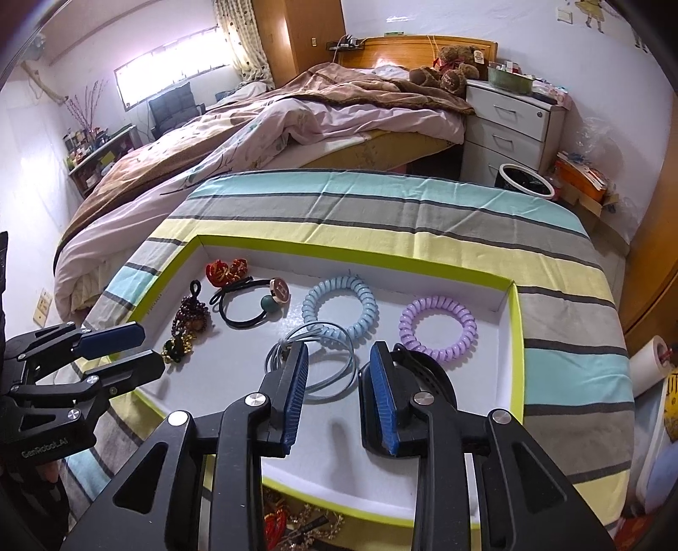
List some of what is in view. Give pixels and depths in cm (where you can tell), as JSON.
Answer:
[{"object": "striped worktop", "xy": [381, 211], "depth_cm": 26.2}, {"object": "grey hair tie", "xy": [326, 364]}, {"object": "blue coil", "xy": [339, 305], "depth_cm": 19.0}, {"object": "red knot", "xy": [224, 269], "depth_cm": 20.7}, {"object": "black strap", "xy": [423, 368], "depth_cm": 13.5}]

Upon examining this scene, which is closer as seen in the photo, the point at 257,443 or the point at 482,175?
the point at 257,443

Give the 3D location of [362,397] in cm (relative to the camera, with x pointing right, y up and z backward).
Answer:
(1.4, -6.4, -13.8)

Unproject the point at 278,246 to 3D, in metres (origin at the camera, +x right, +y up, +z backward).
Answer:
(-0.047, 0.031, -0.204)

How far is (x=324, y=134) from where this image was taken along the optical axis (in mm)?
739

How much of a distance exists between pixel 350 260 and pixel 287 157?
64.4 centimetres

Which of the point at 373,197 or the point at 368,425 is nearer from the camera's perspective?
the point at 368,425

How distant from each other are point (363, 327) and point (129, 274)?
298 mm

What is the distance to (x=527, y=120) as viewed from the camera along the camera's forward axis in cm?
65.2

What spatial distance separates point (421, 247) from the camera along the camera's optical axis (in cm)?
21.9

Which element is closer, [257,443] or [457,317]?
[257,443]

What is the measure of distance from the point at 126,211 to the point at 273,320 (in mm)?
631

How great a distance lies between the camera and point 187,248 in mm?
221

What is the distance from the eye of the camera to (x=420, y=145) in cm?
89.8

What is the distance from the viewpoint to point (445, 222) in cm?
23.8

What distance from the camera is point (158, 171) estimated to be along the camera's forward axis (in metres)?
0.61

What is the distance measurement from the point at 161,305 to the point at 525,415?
0.975 feet

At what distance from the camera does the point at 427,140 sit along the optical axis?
0.89 m
